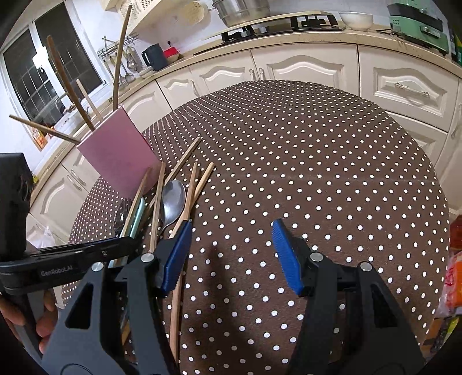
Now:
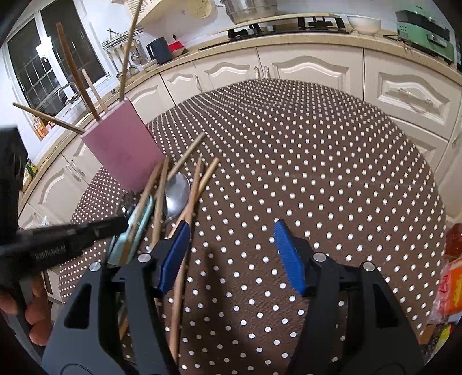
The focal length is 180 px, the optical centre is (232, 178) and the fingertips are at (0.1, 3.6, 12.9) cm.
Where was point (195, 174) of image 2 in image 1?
[191, 180]
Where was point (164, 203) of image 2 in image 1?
[161, 210]
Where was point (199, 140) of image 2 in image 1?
[194, 146]
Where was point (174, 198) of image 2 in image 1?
[170, 204]
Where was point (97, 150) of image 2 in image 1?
[94, 159]
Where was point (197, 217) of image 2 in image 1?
[193, 222]
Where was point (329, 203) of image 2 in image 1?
[326, 203]
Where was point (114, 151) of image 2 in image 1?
[111, 159]
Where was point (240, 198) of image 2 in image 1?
[236, 202]
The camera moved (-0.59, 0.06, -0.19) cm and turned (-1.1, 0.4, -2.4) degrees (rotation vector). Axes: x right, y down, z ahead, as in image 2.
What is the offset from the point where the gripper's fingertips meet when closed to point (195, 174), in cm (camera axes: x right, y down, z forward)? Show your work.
Match in image 1: (191, 180)
Lens distortion: small
Corrected for the turn = (191, 180) rotated by (1.1, -0.4, 2.4) degrees = (190, 175)
Disparity in x = 190 - 195 = -5 px, too small to triangulate
Depth ~ 19.0 cm
Right of the camera = (x - centre x) * depth / focal length = (195 - 232) * 19.0 / 180 = -3.9 cm
Down from the camera = (y - centre y) * depth / focal length = (174 - 178) * 19.0 / 180 = -0.4 cm
From the fingertips = (right, down, depth) - fingertips = (-3.9, -0.4, 19.0) - (0.1, 3.6, 12.9) = (-4.0, -4.0, 6.1) cm
Between the fingers? no
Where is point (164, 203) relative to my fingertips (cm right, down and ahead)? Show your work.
Match in image 1: (161, 210)
Lens distortion: small
Corrected for the turn = (161, 210) rotated by (1.1, -0.4, 2.4) degrees = (159, 204)
Disparity in x = 159 - 164 = -5 px, too small to triangulate
Depth ~ 17.6 cm
Right of the camera ~ -7.0 cm
Down from the camera ~ 2.6 cm
From the fingertips = (right, down, depth) - fingertips = (-7.0, 2.6, 17.6) - (0.1, 3.6, 12.9) = (-7.1, -1.0, 4.7) cm
Between the fingers? no
